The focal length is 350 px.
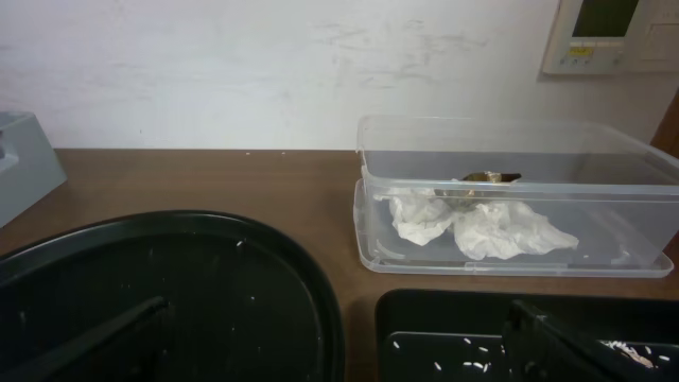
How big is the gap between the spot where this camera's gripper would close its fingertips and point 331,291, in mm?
216

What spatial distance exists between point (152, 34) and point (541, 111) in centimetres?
65.3

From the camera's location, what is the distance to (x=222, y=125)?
608 millimetres

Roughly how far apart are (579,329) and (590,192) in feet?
0.378

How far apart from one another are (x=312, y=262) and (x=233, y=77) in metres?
0.373

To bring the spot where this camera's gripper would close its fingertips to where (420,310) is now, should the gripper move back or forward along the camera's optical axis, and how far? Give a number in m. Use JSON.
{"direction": "forward", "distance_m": 0.182}

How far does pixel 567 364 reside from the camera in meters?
0.069

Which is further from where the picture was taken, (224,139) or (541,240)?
(224,139)

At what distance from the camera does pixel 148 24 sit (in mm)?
527

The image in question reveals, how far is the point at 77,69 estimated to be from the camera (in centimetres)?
56.0

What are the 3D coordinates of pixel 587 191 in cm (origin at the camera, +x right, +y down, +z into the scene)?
(21.7, 0.1, 29.6)

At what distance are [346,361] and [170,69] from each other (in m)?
0.524

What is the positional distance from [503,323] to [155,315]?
10.86 inches

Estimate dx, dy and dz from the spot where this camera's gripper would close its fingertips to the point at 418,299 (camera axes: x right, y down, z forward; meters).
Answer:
(0.065, 0.052, 0.178)

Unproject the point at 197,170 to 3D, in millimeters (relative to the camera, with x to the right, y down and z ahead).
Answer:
(-223, -32, 552)

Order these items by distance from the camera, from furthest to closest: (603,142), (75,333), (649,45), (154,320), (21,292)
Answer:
(649,45) > (603,142) > (21,292) > (75,333) > (154,320)

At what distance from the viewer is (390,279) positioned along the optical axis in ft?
1.123

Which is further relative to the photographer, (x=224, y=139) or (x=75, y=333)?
(x=224, y=139)

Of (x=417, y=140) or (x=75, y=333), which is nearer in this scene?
(x=75, y=333)

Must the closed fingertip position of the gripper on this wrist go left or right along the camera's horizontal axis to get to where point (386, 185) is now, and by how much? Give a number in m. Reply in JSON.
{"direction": "right", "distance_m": 0.043}

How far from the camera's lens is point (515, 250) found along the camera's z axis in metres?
0.354

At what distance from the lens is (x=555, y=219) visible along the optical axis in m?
0.325

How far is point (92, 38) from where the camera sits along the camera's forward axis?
53.7cm

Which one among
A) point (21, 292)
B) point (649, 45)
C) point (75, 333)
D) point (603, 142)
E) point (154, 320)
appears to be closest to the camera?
point (154, 320)

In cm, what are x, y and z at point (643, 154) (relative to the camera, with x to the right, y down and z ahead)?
(33.2, -3.9, 36.9)

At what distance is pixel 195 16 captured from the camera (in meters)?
0.521

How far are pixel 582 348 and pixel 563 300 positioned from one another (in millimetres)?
249
